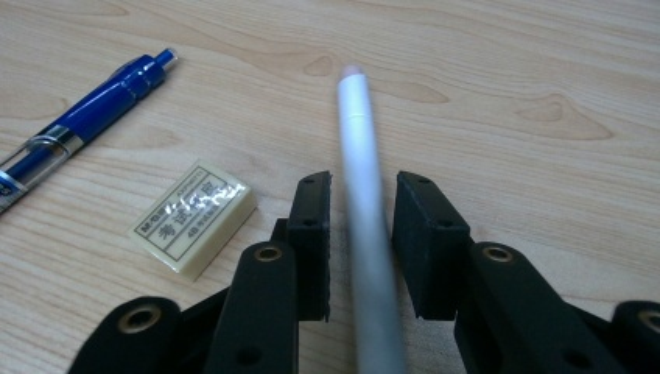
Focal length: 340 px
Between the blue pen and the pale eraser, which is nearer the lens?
the pale eraser
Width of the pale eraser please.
about 31 millimeters
